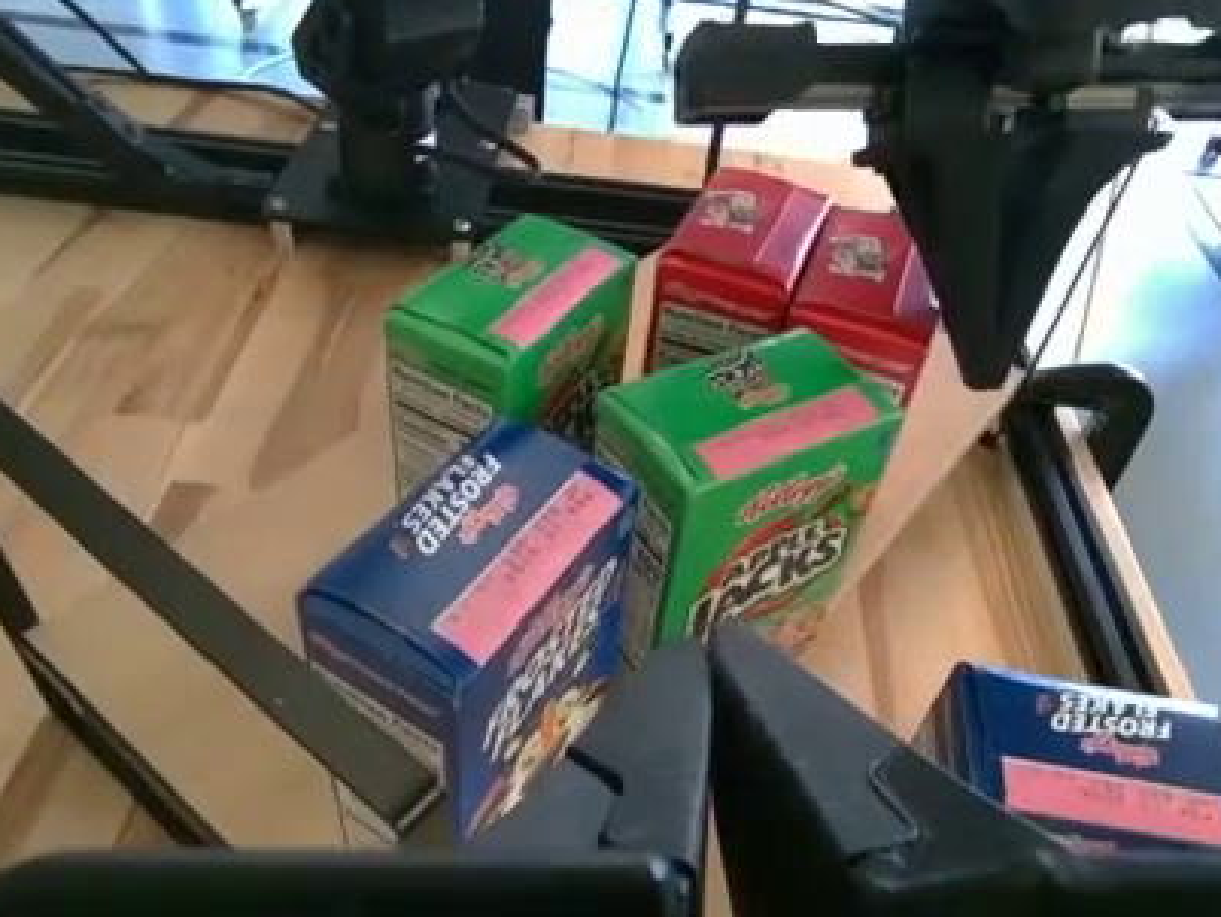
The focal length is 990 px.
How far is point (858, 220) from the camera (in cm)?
33.0
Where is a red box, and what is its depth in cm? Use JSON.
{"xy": [864, 296], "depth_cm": 29.7}
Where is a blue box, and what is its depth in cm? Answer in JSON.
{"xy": [1101, 760], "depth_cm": 24.1}
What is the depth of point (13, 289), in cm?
52.9
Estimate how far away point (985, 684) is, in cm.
25.5
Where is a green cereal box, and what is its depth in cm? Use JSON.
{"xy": [508, 329], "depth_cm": 26.7}
